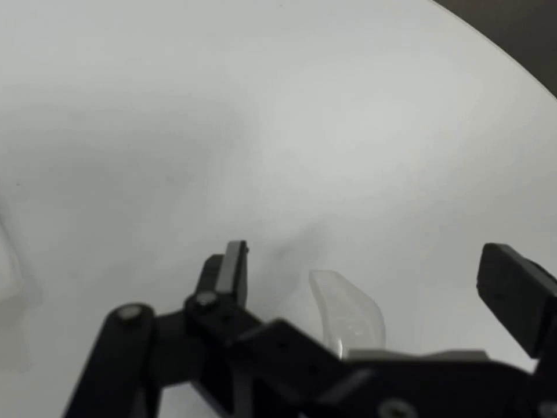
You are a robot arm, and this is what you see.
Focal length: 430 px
Tell me the distance from the viewpoint to the surface at (215, 235).

266 millimetres

I want to know how far the surface at (160, 155) is from the handle at pixel (355, 319).

160 millimetres

What distance is the handle at pixel (355, 319) from the camera at?

273 millimetres

Give me the range from the camera to the surface at (32, 367).

248 millimetres

How far does the surface at (160, 155) lie from the point of view of this shot?

263 millimetres

Is the surface at (31, 186) more than 200 millimetres from where the picture was taken? Return a boolean.

true

How far does the camera sit from the surface at (31, 116)?

253 millimetres

